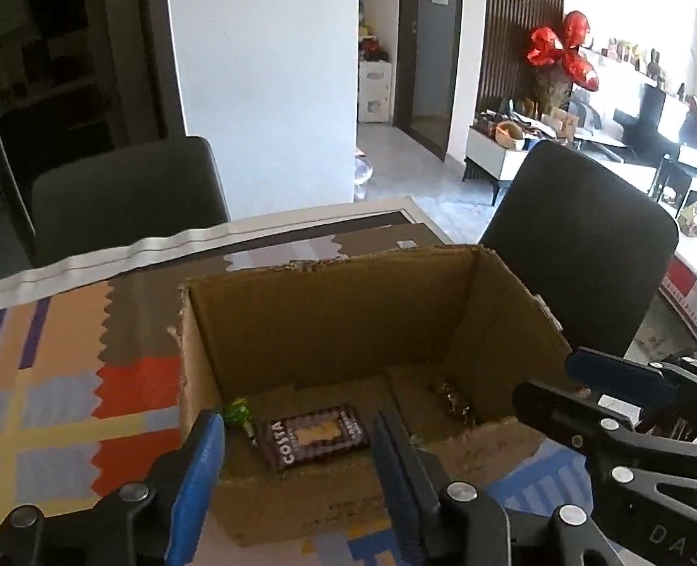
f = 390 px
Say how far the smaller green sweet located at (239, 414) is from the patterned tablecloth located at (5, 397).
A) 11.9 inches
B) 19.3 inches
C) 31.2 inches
A
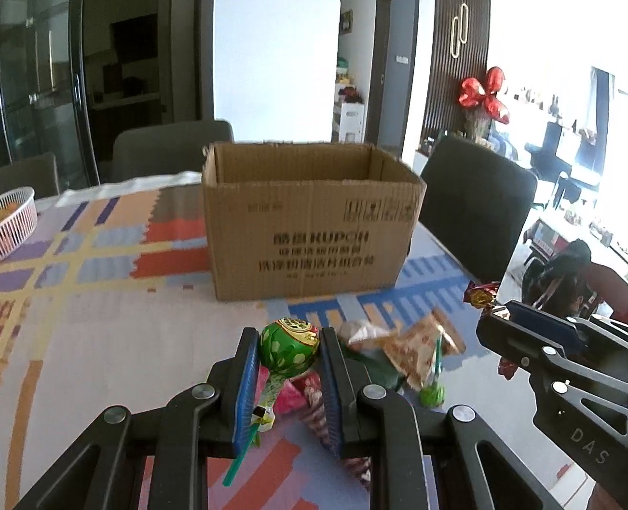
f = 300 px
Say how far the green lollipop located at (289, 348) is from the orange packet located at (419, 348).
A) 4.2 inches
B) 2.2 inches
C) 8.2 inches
C
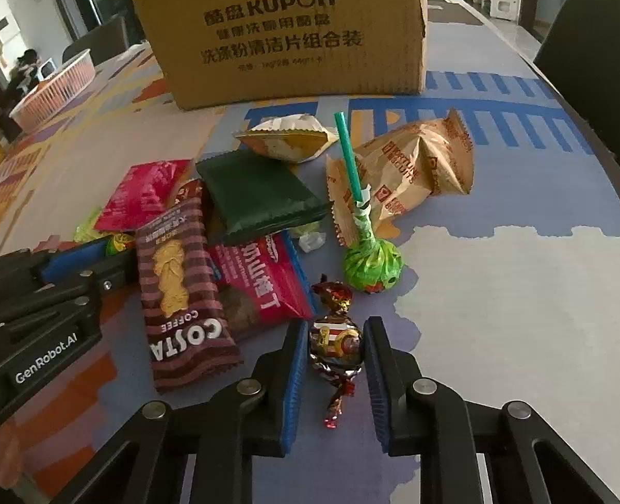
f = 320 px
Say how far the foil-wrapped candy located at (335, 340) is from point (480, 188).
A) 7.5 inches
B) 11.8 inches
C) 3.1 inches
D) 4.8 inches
D
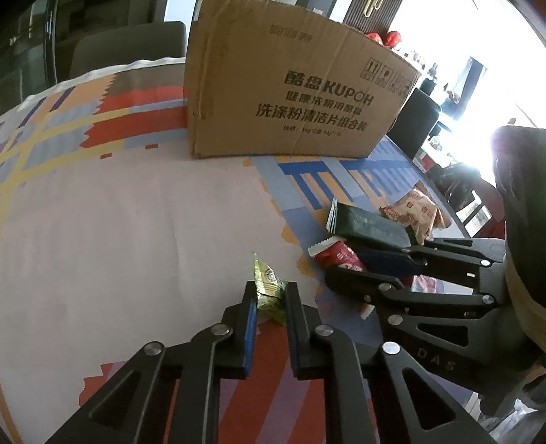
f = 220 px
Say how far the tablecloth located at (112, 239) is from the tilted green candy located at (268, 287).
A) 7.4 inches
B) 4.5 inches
B
